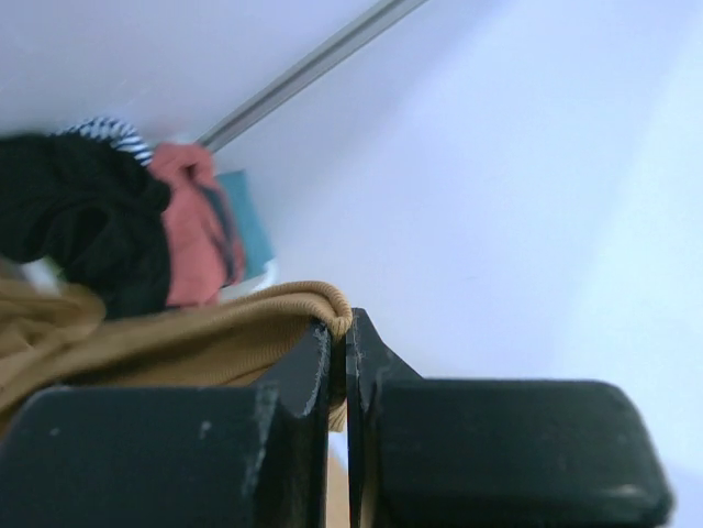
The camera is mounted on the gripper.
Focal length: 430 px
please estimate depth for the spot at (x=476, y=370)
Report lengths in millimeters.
715 mm

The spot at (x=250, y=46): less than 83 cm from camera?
yes

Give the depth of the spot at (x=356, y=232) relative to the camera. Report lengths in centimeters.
70.0 cm

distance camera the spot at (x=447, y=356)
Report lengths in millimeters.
723 mm

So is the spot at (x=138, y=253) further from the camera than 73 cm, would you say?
no

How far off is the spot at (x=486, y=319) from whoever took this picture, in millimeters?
682 mm

